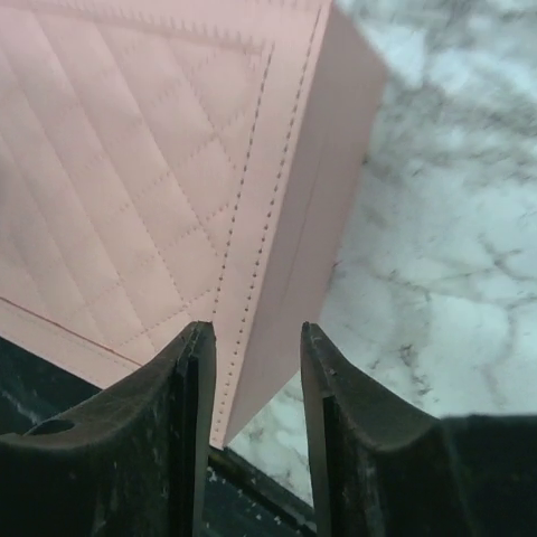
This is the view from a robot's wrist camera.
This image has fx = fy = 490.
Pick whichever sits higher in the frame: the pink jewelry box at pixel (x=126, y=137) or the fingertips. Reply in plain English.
In the frame, the pink jewelry box at pixel (x=126, y=137) appears higher than the fingertips.
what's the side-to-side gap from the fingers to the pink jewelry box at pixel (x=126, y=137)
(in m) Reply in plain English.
Best guess: 0.052 m left.
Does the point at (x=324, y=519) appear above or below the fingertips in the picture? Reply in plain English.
In the picture, the point at (x=324, y=519) is below the fingertips.
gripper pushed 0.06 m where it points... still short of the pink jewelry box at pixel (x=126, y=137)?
Yes.
